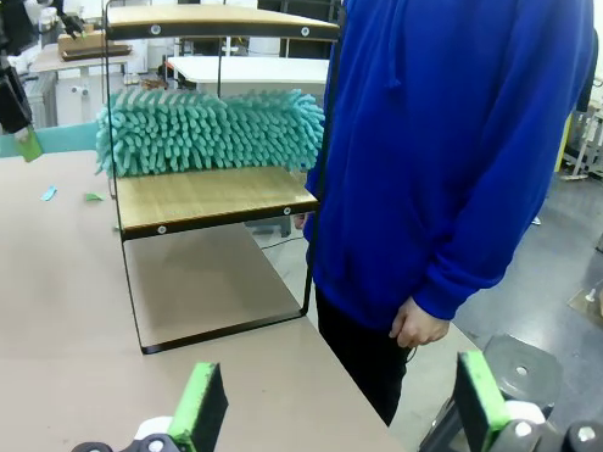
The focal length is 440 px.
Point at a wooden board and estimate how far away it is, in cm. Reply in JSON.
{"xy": [189, 200], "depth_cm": 43.0}
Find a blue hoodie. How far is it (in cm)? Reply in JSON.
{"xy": [464, 62], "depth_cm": 43.0}
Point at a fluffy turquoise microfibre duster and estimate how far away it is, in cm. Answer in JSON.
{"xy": [165, 132], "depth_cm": 45.9}
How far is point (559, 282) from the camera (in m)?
2.18
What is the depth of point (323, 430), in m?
0.40
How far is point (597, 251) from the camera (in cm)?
255.7
